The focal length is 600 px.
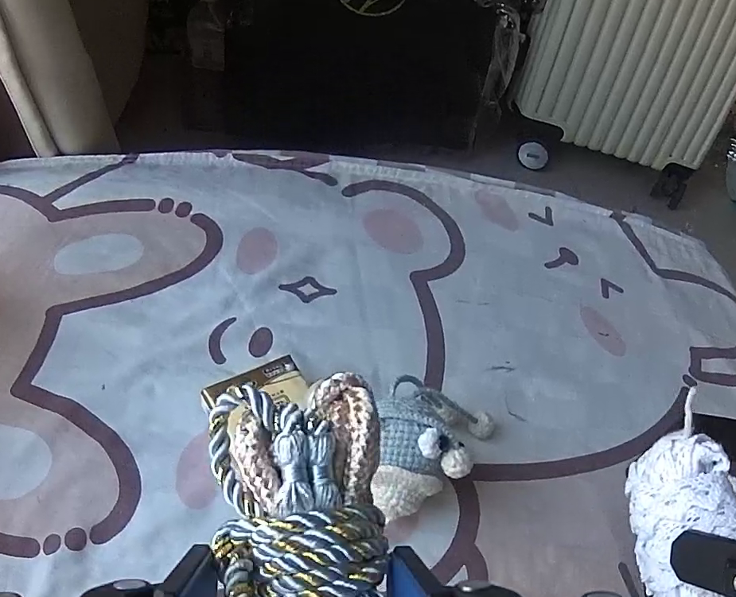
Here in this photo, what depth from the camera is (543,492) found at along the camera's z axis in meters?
0.323

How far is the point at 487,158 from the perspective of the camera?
2.907ft

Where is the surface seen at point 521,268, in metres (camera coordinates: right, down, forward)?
(0.121, -0.027, 0.459)

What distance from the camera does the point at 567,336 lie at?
416mm

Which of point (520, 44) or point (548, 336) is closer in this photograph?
point (548, 336)

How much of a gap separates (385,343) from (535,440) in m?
0.112

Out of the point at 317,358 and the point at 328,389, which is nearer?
the point at 328,389

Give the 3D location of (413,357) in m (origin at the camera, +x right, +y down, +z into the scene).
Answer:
(0.029, 0.037, 0.374)

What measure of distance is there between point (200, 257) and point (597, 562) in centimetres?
32.5

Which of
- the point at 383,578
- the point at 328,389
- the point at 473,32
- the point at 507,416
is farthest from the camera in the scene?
the point at 473,32

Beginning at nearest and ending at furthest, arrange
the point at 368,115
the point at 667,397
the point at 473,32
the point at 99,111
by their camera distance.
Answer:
the point at 667,397 → the point at 99,111 → the point at 473,32 → the point at 368,115

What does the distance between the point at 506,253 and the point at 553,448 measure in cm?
17.4

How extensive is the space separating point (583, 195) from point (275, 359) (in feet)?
2.333

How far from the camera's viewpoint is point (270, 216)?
0.443m

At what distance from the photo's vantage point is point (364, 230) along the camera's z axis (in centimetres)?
45.0

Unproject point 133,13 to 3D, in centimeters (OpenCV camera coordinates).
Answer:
(-29.0, -39.3, 68.1)

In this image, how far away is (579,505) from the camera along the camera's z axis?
1.053 feet

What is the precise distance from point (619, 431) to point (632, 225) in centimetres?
23.9

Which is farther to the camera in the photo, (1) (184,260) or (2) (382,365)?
(1) (184,260)

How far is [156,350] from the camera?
344 mm

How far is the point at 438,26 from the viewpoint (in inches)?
27.92

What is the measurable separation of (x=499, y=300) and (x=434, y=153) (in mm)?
472

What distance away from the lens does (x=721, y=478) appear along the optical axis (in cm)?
19.0
